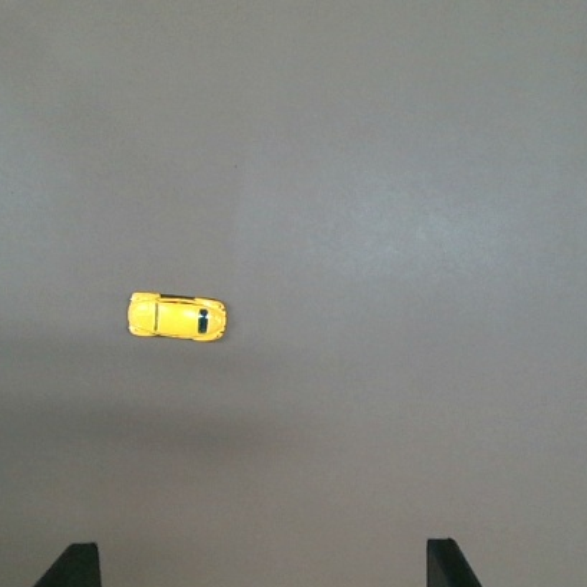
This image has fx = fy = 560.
From where the fingers are now, what move reaches the yellow beetle car? Give all three directions. (in mm)
left by 98 millimetres, then up by 39 millimetres, then forward by 428 millimetres

